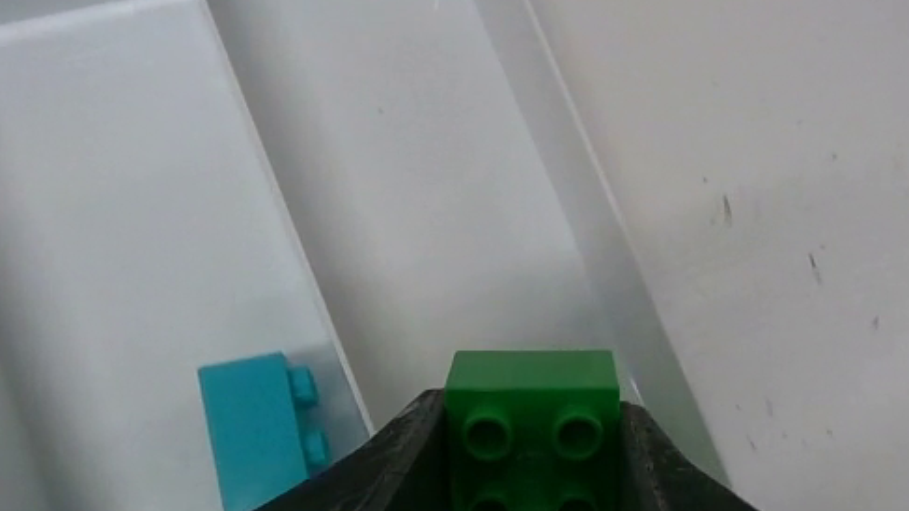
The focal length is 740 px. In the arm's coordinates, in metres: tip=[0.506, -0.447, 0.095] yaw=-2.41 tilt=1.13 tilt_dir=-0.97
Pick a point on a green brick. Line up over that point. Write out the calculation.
Green brick: pixel (532, 414)
Going straight down, the gripper lands at: (533, 418)
Error right in the picture ≈ -0.003 m
Error up in the picture ≈ -0.001 m
Picture right, in the arm's axes = (cos(yaw), sin(yaw)) = (cos(-2.41), sin(-2.41)) = (-0.744, -0.668)
Picture up, in the arm's axes = (-sin(yaw), cos(yaw)) = (0.668, -0.744)
Move = error right × picture right + error up × picture up = -0.003 × (-0.744, -0.668) + (-0.001) × (0.668, -0.744) = (0.002, 0.003) m
Target = tip + move = (0.506, -0.447) + (0.002, 0.003) = (0.508, -0.444) m
Length of the move = √(0.002² + 0.003²) = 0.004 m
Lined up before moving (within 0.02 m)? 0.004 < 0.02, so yes
